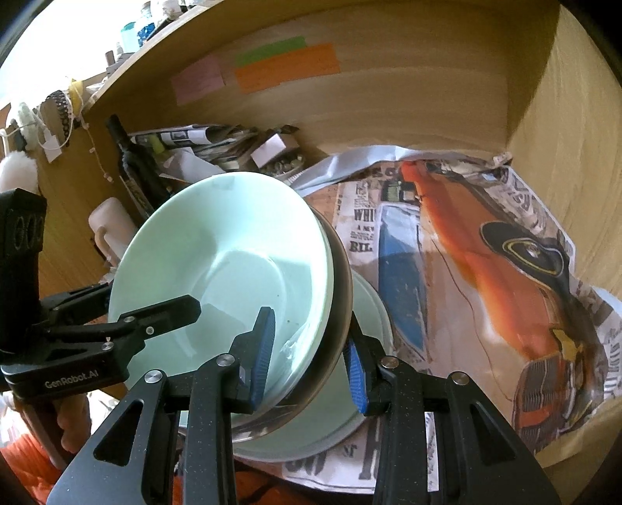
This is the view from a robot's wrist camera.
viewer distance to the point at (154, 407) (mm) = 51
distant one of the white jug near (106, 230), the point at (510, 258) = white jug near (106, 230)
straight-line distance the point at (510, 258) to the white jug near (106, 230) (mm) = 614
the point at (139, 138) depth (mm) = 366
